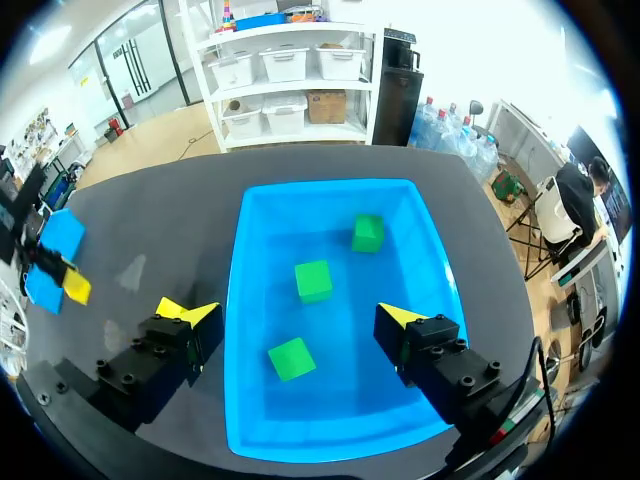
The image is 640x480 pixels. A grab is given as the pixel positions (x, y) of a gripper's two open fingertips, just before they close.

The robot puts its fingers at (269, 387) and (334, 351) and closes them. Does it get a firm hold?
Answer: No

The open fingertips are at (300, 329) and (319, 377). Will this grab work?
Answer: Yes

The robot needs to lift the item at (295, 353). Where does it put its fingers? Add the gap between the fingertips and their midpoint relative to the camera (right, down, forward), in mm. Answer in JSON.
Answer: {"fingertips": [[294, 326], [294, 392]], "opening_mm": 64, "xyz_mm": [-11, 114, 165]}

